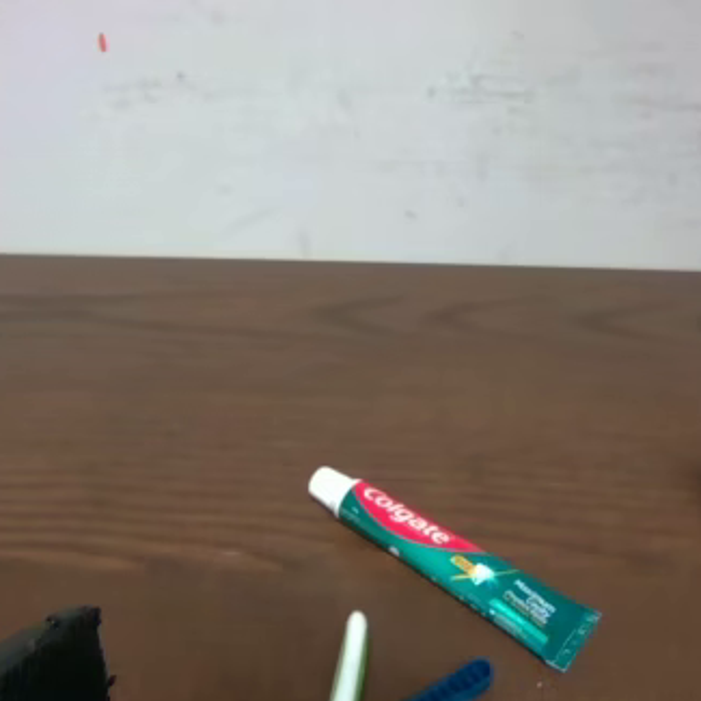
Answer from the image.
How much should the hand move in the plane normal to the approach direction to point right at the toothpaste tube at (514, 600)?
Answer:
right by 1.5 inches, down by 5.2 inches
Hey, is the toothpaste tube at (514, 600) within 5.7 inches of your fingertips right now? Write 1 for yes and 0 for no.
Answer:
0
